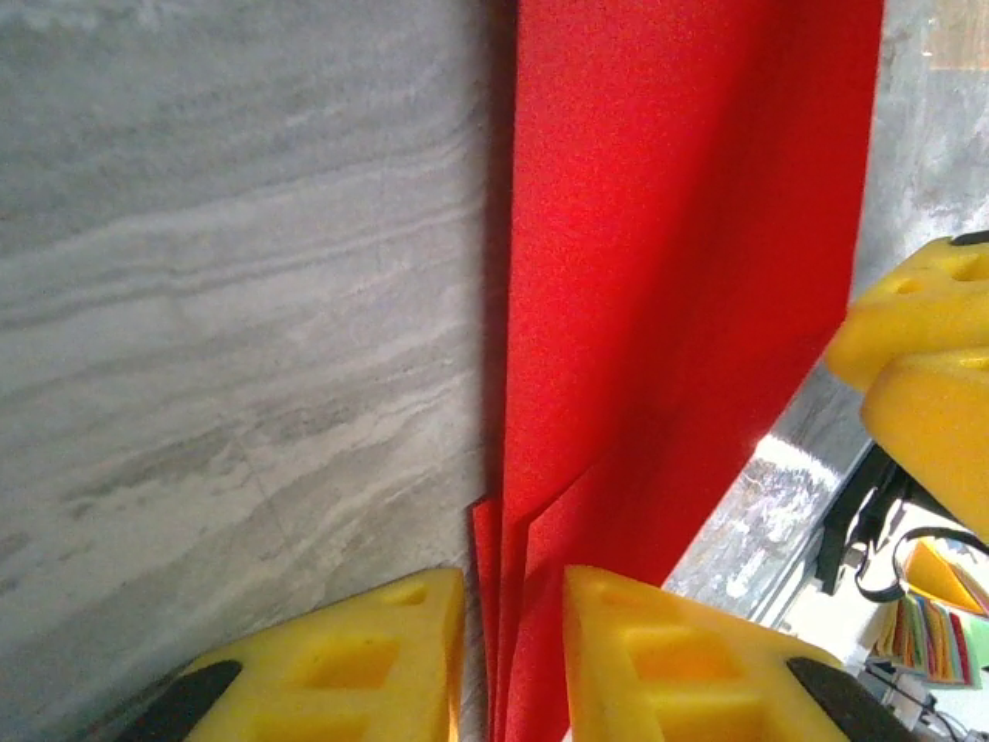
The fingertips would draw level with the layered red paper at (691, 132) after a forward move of 0.033 meters.
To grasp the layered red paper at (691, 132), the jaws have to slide right.
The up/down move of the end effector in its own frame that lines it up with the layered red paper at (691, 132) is 0.065 meters up.
